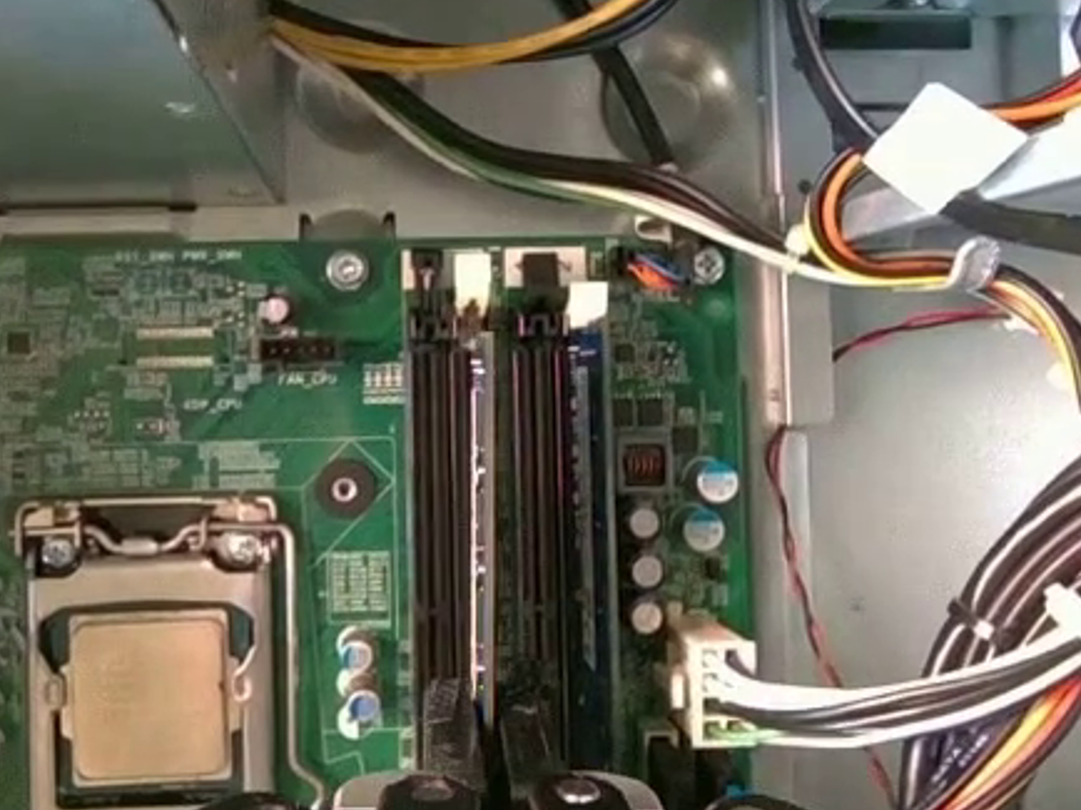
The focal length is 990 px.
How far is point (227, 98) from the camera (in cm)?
13.2
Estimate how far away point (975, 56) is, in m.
0.212
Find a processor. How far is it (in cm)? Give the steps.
Position in the image: (148, 691)
Edges: (147, 611), (152, 783)
Apparent size = sqrt((152 - 147)^2 + (783 - 611)^2) = 172 px
True size: about 3.3 cm
Depth = focal length * true size / apparent size = 990 * 3.3 / 172 = 19.0 cm
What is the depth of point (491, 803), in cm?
11.9
